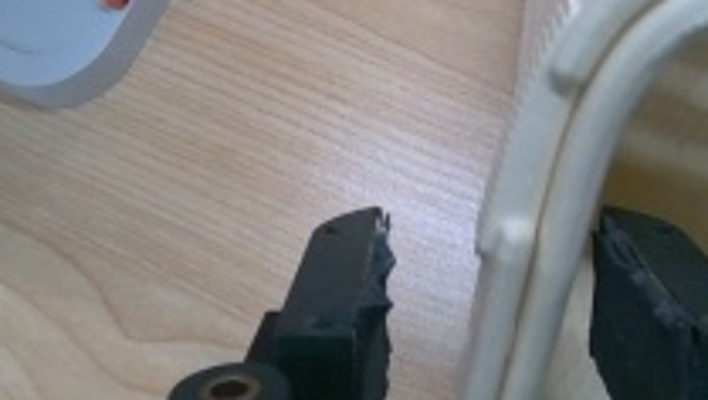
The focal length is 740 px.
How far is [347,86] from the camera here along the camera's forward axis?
0.199 m

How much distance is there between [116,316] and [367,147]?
0.249 ft

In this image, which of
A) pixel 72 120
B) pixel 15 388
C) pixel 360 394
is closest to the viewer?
pixel 360 394

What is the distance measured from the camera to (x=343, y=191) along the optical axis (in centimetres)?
18.9

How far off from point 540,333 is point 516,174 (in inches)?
0.92

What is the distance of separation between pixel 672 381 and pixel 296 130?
13.9 cm

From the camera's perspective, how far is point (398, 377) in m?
0.170

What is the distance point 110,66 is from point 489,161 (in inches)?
4.19

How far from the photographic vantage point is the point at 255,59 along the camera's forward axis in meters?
0.207

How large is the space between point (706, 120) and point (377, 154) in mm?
81

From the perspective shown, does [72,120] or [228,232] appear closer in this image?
[228,232]

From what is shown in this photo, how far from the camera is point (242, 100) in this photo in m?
0.204

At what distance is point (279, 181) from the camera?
19.3 centimetres

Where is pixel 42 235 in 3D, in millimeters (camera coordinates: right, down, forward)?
(-81, 10, 202)

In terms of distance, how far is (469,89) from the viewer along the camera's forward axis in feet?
0.628

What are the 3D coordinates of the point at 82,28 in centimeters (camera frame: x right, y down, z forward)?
(-7.2, -4.6, 20.9)

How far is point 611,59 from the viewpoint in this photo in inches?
3.47

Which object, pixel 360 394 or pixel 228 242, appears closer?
pixel 360 394

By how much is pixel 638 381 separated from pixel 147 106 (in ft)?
0.533

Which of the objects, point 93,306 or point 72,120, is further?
point 72,120

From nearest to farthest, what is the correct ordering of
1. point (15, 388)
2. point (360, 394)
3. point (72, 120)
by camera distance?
1. point (360, 394)
2. point (15, 388)
3. point (72, 120)

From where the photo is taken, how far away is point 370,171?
189mm

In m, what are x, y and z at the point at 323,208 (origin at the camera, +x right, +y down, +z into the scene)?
(-0.007, 0.002, 0.188)
